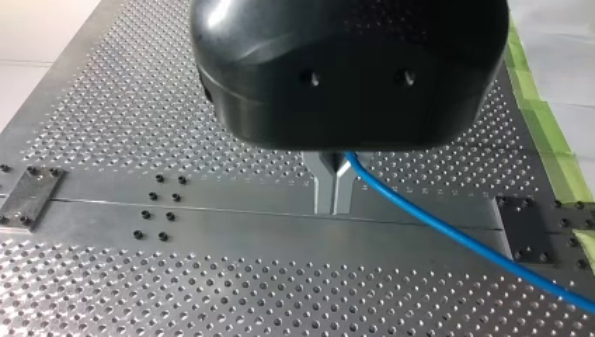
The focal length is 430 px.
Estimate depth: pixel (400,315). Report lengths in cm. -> 45.9 cm, roughly.
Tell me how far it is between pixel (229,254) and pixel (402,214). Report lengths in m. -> It's about 0.223 m.
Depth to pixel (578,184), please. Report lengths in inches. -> Close to 23.1 in.
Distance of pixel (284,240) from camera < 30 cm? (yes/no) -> no
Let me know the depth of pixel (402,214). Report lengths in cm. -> I'd say 54.7 cm.
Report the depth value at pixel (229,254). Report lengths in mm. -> Somewhere near 503 mm.
